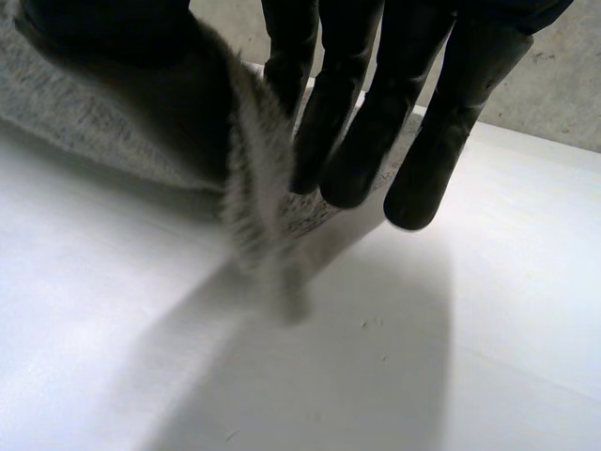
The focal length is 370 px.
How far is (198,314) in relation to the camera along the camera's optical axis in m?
0.133

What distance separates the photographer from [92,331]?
0.120 m

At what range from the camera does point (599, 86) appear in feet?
1.699

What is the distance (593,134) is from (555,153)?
0.109 meters

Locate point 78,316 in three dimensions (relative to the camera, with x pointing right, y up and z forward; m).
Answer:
(-0.074, -0.032, 0.124)

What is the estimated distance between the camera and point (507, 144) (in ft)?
1.593

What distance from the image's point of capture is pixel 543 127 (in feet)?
1.843

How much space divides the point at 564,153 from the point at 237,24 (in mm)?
569

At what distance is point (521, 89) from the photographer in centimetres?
55.1

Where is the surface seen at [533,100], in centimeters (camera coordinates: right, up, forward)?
(35.6, 18.4, 55.2)

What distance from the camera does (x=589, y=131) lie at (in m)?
0.542

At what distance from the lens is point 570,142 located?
556 millimetres

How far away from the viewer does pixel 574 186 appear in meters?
0.383

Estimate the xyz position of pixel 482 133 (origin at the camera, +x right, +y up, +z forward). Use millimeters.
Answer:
(256, 123, 509)
